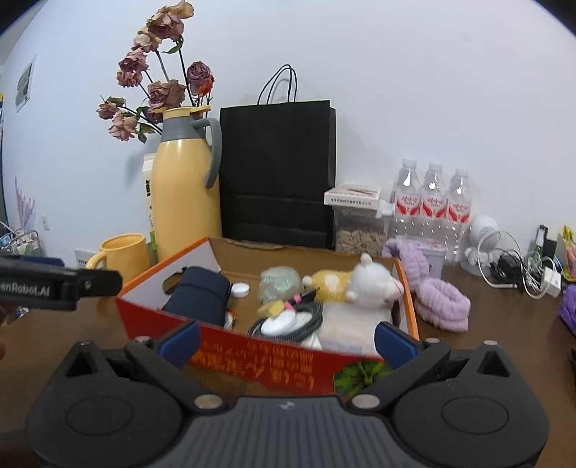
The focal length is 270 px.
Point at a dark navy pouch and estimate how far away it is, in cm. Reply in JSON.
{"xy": [202, 295], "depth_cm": 31.1}
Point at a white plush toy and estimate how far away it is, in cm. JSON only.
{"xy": [375, 284], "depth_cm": 27.7}
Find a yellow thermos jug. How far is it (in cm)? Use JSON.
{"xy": [185, 187], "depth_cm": 43.6}
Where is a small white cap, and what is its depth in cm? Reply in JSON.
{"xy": [240, 289], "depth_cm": 42.3}
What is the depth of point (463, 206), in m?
0.49
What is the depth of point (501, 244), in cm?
50.7
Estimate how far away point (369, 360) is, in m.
0.20
